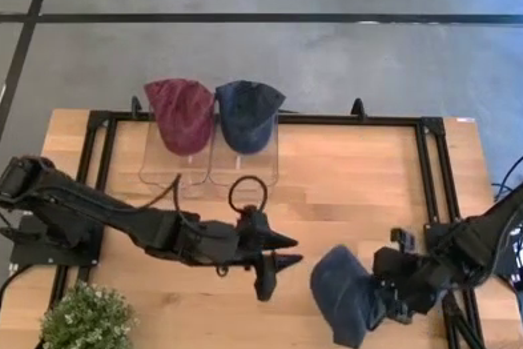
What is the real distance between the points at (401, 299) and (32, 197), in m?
0.661
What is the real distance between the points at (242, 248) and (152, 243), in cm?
14.6
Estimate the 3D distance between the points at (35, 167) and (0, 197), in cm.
7.0
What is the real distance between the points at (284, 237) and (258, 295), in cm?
13.1
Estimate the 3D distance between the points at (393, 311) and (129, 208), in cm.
50.0
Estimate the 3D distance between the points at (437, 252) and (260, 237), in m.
0.298
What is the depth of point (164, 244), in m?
0.677
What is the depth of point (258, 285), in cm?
67.9
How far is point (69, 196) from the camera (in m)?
0.652
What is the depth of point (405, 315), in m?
0.780
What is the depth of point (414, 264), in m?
0.772
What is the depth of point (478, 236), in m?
0.676
